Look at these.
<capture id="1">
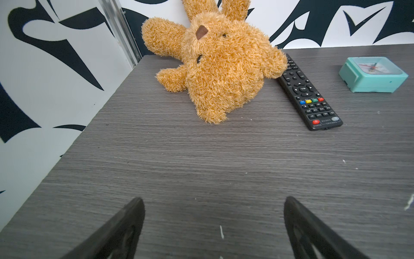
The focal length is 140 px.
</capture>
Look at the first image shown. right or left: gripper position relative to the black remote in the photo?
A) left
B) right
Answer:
A
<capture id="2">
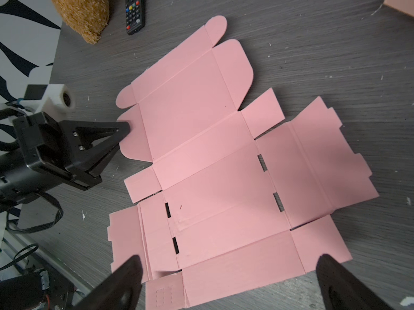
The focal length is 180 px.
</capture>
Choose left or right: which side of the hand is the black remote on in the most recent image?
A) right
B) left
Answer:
B
